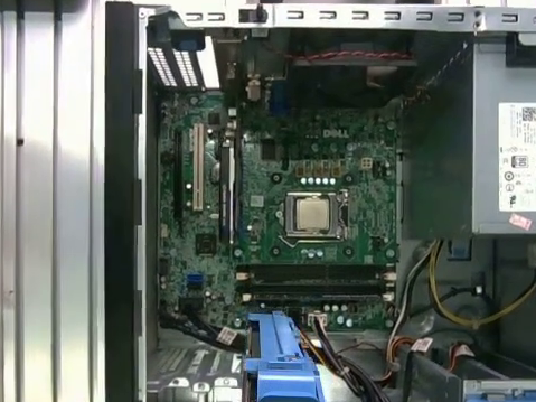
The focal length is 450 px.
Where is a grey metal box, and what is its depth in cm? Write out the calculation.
Location: (495, 130)
Opposite edges: (494, 43), (494, 233)
Span in the image = 233 - 43 = 190 px
True span ≈ 13.7 cm
Distance from the camera = focal length * true span / span in the image = 450 * 13.7 / 190 = 32.4 cm
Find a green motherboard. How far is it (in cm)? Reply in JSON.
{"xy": [303, 181], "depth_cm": 45.3}
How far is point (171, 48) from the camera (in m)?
0.335
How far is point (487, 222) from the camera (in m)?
0.319
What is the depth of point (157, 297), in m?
0.455
